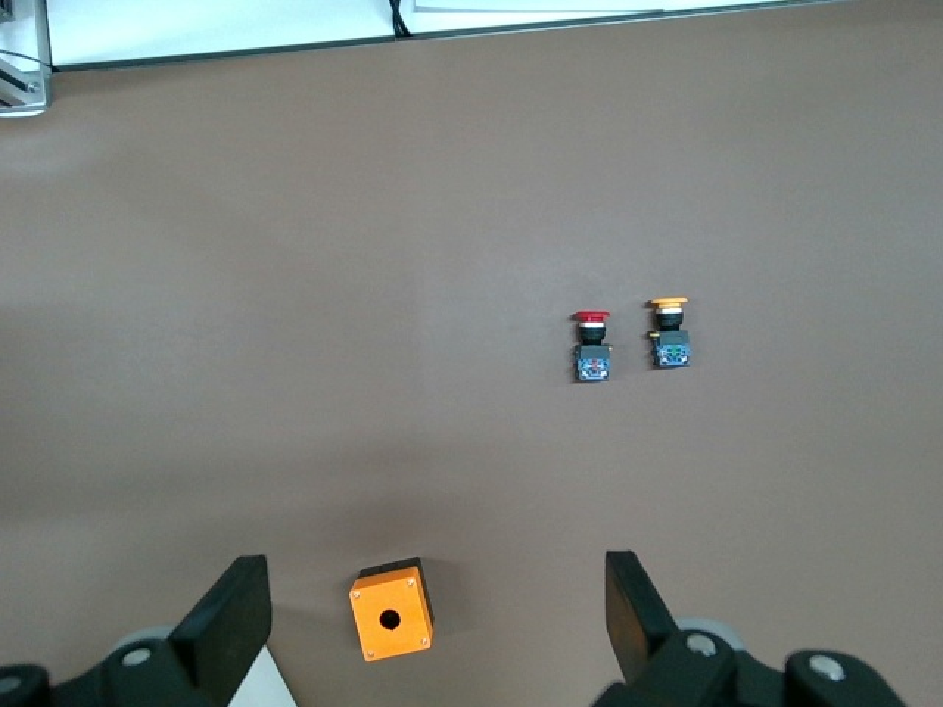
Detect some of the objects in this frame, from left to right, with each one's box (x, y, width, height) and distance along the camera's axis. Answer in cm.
- orange box: [349, 558, 84, 103], 60.2 cm
- small blue black device: [573, 311, 38, 70], 62.5 cm
- small blue black device: [648, 296, 43, 72], 62.4 cm

